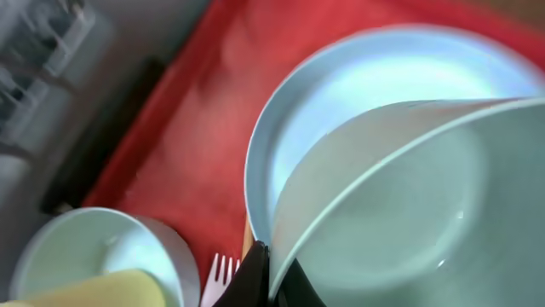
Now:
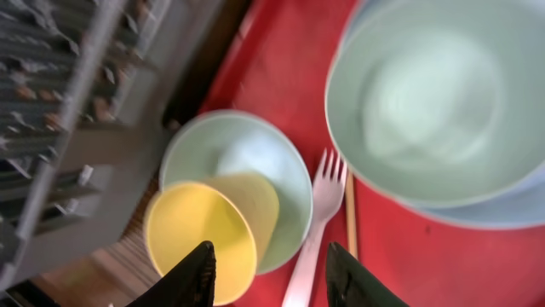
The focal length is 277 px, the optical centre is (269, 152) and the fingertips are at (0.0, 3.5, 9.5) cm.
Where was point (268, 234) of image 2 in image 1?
out of view
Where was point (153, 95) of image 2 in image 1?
[25, 182]
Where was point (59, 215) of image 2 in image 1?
out of view
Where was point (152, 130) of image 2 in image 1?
[25, 217]
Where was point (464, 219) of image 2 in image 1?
out of view
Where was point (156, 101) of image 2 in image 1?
[29, 188]
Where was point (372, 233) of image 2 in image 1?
out of view
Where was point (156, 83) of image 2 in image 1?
[28, 170]
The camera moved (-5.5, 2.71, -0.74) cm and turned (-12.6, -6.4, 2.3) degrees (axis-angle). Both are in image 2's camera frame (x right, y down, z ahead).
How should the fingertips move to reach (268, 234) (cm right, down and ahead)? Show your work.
Same point in image 1: out of view, so can't triangulate
Estimated depth ≈ 18.6 cm
Right of the camera = (x - centre x) · depth / focal length = (268 - 269) · 18.6 / 277 = -0.1 cm
Down from the camera = (y - centre y) · depth / focal length = (234 - 152) · 18.6 / 277 = 5.5 cm
Offset = (right, down, depth) - fingertips = (-0.1, 5.5, 18.6) - (0.0, 3.5, 9.5) = (-0.1, 2.0, 9.1) cm
Between the fingers? no
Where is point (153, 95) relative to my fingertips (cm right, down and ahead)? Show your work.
Same point in image 1: (25, 182)
Lens distortion: small
Corrected for the turn = (25, 182) rotated by (12.6, 6.4, -2.3) degrees = (76, 129)
Parallax in x = 76 - 153 = -77 px
Pixels from centre = 76 - 269 = -193 px
Depth = (focal length · move right - pixels from centre · move ahead) / parallax = (277 · (-5.5) - (-193) · (-0.74)) / (-77) = (-1523.5 - 142.82) / (-77) = -1666.32 / (-77) = 21.6 cm
Right of the camera = (x - centre x) · depth / focal length = (153 - 269) · 21.6 / 277 = -9.0 cm
Down from the camera = (y - centre y) · depth / focal length = (95 - 152) · 21.6 / 277 = -4.4 cm
Offset = (right, down, depth) - fingertips = (-9.0, -4.4, 21.6) - (0.0, 3.5, 9.5) = (-9.0, -7.9, 12.1) cm
Between the fingers? no
